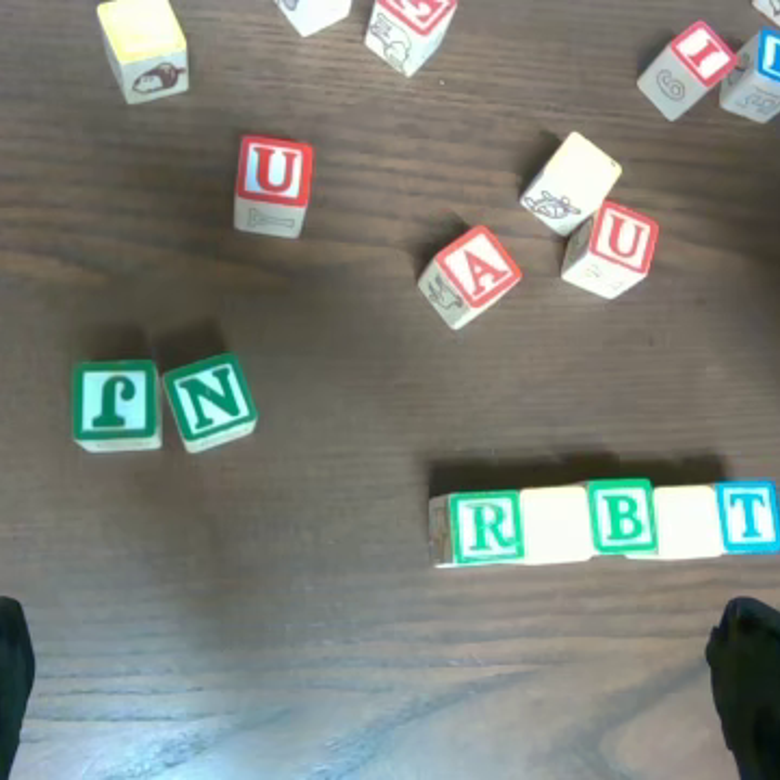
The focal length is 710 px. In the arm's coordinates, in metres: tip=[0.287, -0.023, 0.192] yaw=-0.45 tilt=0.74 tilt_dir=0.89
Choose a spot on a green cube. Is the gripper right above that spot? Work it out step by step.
Green cube: at (115, 404)
Going straight down, the gripper lands at: (259, 597)
Gap right in the image ≈ -0.058 m
Gap up in the image ≈ 0.070 m
Image right, in the arm's axes = (cos(yaw), sin(yaw)) = (cos(-0.45), sin(-0.45)) = (0.900, -0.435)
Image up, in the arm's axes = (-sin(yaw), cos(yaw)) = (0.435, 0.900)
Move = gap right × image right + gap up × image up = -0.058 × (0.900, -0.435) + 0.070 × (0.435, 0.900) = (-0.022, 0.088) m
Target = tip + move = (0.287, -0.023) + (-0.022, 0.088) = (0.265, 0.065) m
Distance to move = √((-0.022)² + 0.088²) = 0.091 m
Lined up (within 0.02 m)? 0.091 ≥ 0.02, so no
